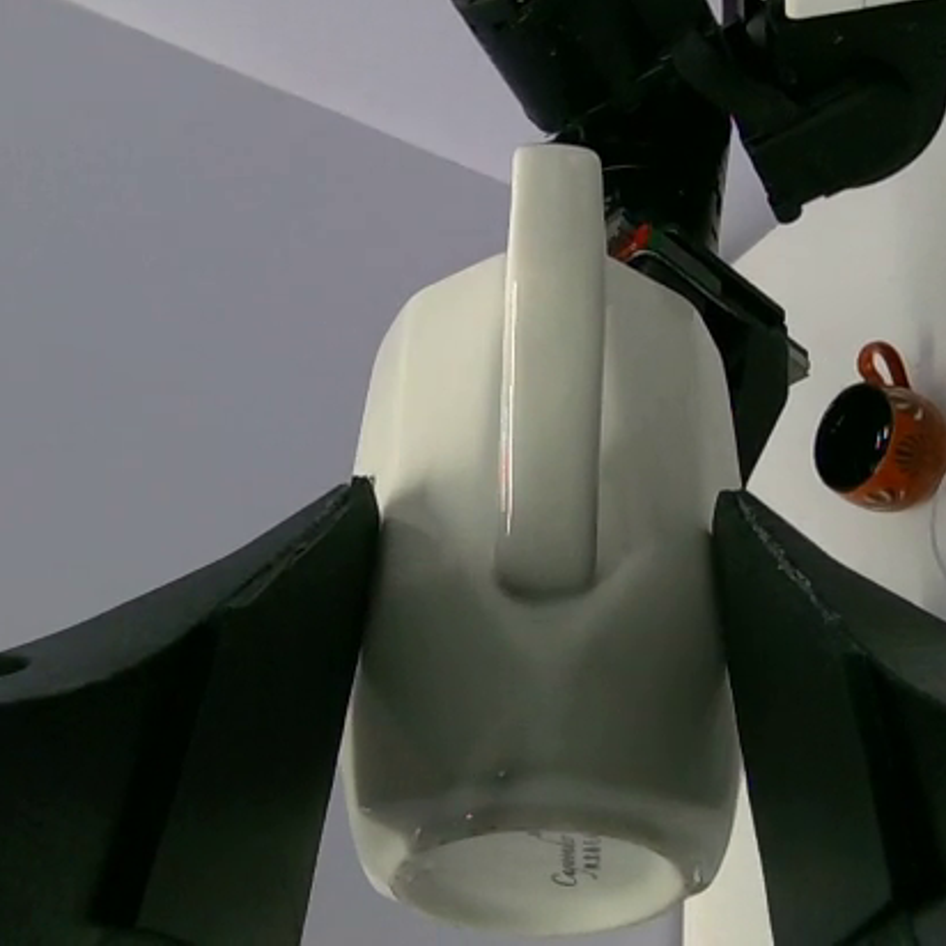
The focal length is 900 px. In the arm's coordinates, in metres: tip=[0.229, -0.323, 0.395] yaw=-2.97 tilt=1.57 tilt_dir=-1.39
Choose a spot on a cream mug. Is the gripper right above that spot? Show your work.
Cream mug: at (545, 763)
Spot straight below the gripper: (544, 507)
Gap right in the picture ≈ 0.005 m
Gap up in the picture ≈ -0.043 m
Picture right, in the arm's axes = (cos(yaw), sin(yaw)) = (cos(-2.97), sin(-2.97)) = (-0.985, -0.171)
Picture up, in the arm's axes = (-sin(yaw), cos(yaw)) = (0.171, -0.985)
Move = gap right × picture right + gap up × picture up = 0.005 × (-0.985, -0.171) + (-0.043) × (0.171, -0.985) = (-0.012, 0.041) m
Goal = tip + move = (0.229, -0.323) + (-0.012, 0.041) = (0.217, -0.282) m
Length of the move = √((-0.012)² + 0.041²) = 0.043 m
Lined up (within 0.02 m)? 0.043 ≥ 0.02, so no
